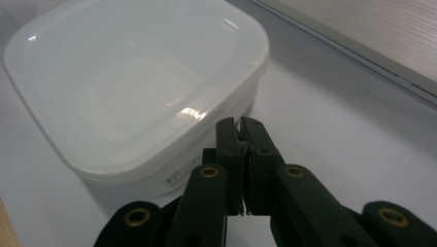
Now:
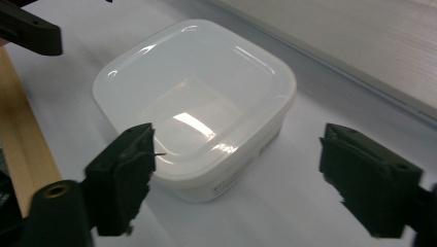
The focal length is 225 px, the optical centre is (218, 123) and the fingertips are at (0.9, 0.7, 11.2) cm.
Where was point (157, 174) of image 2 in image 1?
[78, 167]
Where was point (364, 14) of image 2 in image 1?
out of view
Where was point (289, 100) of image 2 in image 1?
[259, 66]
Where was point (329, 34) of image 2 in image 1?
out of view
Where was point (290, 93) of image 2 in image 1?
[260, 58]
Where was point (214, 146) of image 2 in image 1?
[164, 124]
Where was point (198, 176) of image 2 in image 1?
[133, 168]
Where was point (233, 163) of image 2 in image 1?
[186, 146]
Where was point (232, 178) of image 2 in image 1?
[191, 166]
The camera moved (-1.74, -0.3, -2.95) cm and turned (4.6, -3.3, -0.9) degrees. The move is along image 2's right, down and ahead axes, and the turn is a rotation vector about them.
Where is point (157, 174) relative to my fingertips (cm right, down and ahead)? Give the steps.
Match in image 1: (78, 167)
Lens distortion: small
With the camera's turn undone = (78, 167) rotated by (-4.6, 3.3, 0.9) degrees = (92, 182)
Disparity in x = 92 - 157 = -65 px
Pixels from centre = 92 - 218 = -126 px
Depth = (focal length * move right - pixels from centre * move ahead) / disparity = (225 * (-1.74) - (-126) * (-2.95)) / (-65) = (-391.5 - 371.7) / (-65) = -763.2 / (-65) = 11.7 cm
Right of the camera = (x - centre x) * depth / focal length = (157 - 218) * 11.7 / 225 = -3.2 cm
Down from the camera = (y - centre y) * depth / focal length = (174 - 123) * 11.7 / 225 = 2.7 cm
From the fingertips = (right, down, depth) - fingertips = (-3.2, 2.7, 11.7) - (0.9, 0.7, 11.2) = (-4.1, 2.0, 0.5) cm
If I closed now, would that point be between the fingertips? no
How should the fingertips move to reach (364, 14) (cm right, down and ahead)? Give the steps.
Match in image 1: out of view, so can't triangulate
Depth by eye ≈ 24.7 cm
Right of the camera ≈ 16.3 cm
Down from the camera ≈ -12.1 cm
From the fingertips = (right, down, depth) - fingertips = (16.3, -12.1, 24.7) - (0.9, 0.7, 11.2) = (15.4, -12.8, 13.5) cm
If I closed now, would that point be between the fingertips? no
